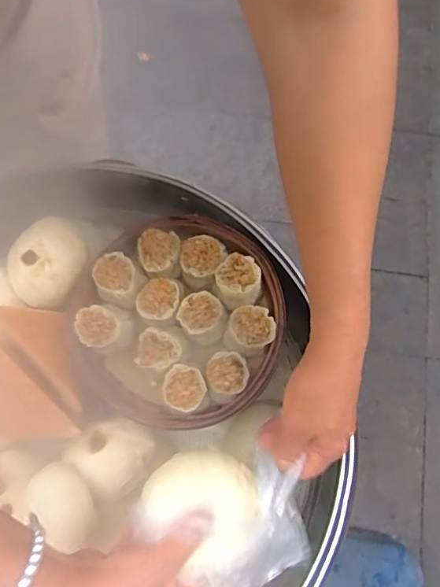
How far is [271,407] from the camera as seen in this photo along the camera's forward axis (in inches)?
20.94

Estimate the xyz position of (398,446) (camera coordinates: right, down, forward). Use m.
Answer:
(0.403, 0.346, 1.043)

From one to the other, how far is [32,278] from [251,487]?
0.991 ft

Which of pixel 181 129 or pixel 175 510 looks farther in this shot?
pixel 181 129

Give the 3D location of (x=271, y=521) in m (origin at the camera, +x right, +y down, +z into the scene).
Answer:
(0.040, 0.174, 0.351)

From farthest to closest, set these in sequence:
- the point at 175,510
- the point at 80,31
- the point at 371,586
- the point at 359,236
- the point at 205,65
the point at 205,65 → the point at 371,586 → the point at 80,31 → the point at 175,510 → the point at 359,236

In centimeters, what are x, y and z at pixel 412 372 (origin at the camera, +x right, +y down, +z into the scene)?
(45.1, 18.6, 109.3)

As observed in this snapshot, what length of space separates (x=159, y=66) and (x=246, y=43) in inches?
10.21

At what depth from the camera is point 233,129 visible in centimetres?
137.2

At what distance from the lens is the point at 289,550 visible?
0.365m

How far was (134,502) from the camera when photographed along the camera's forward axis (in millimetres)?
454

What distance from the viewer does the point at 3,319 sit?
46.6 cm

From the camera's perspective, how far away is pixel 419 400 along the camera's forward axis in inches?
42.29

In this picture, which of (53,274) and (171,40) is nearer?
(53,274)

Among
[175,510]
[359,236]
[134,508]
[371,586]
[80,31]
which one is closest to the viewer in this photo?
[359,236]

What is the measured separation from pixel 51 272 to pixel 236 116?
1.028 m

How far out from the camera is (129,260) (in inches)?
17.48

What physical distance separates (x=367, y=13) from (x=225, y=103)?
1.203 m

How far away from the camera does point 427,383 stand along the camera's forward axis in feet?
3.568

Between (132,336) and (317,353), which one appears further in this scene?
(132,336)

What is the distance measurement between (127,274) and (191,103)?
3.610 ft

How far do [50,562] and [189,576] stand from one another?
10.0cm

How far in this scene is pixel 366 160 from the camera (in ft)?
0.909
